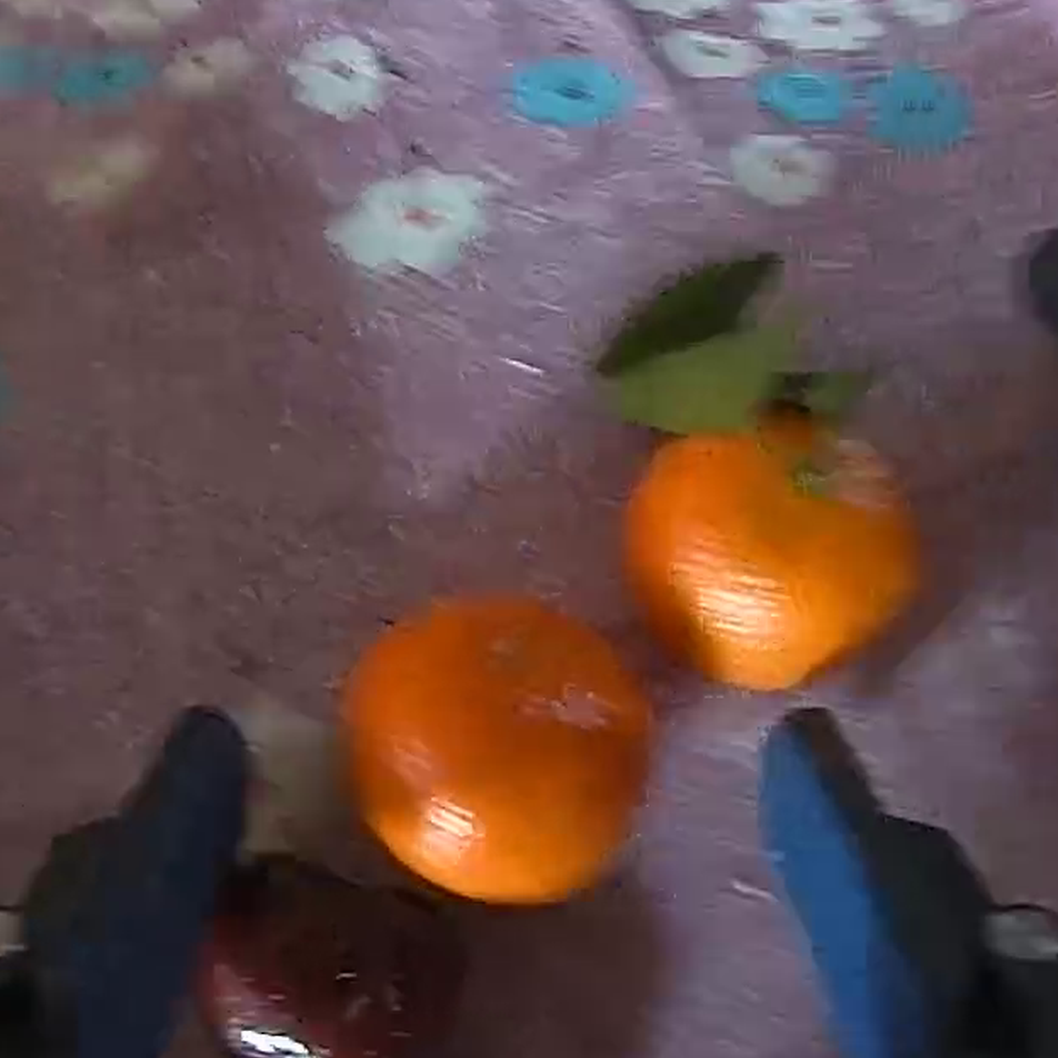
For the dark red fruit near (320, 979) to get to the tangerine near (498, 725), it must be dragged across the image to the right.
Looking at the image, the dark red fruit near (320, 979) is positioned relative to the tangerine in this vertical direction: down.
